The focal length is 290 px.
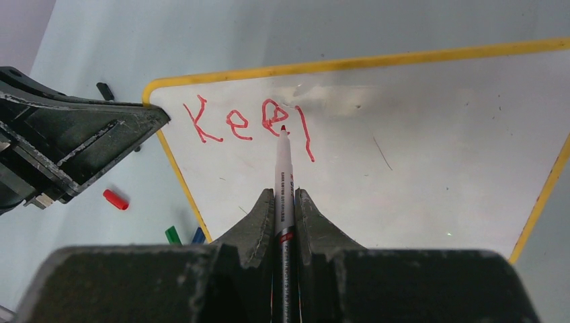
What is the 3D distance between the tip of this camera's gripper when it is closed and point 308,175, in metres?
0.09

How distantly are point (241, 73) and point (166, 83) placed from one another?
0.06 meters

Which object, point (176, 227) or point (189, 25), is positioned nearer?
point (176, 227)

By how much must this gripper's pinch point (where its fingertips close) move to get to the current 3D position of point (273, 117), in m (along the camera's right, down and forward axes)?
(-0.009, -0.050, 0.063)

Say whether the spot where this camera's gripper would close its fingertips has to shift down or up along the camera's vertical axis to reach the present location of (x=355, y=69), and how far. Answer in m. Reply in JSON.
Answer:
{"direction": "up", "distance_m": 0.076}

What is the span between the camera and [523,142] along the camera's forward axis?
0.19m

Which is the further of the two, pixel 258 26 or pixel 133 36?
pixel 133 36

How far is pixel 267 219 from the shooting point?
101 mm

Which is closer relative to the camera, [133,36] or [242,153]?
[242,153]

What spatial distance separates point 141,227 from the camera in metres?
0.40

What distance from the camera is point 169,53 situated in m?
0.44

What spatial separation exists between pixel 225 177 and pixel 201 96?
0.249ft

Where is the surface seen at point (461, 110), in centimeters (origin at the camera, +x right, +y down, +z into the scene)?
(11.1, -3.3, 18.3)

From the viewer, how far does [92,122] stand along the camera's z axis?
0.20 m

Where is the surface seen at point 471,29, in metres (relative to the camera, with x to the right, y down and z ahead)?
(0.214, -0.154, 0.332)

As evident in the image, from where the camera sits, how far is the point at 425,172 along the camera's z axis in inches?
8.44

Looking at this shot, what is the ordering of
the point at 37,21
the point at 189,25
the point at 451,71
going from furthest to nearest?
1. the point at 37,21
2. the point at 189,25
3. the point at 451,71

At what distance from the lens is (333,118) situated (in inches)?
8.04

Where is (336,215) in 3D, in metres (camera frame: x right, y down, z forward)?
(0.044, 0.047, 0.257)

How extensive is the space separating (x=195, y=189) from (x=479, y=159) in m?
0.23

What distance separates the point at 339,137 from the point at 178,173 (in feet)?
0.49

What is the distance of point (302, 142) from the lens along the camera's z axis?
8.67 inches

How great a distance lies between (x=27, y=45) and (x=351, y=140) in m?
0.65

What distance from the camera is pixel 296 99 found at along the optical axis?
7.90 inches

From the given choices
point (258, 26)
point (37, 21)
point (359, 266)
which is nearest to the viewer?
point (359, 266)

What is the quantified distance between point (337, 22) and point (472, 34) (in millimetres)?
160

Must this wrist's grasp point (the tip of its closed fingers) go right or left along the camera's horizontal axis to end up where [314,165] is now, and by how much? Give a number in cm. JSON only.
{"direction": "right", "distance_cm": 2.3}
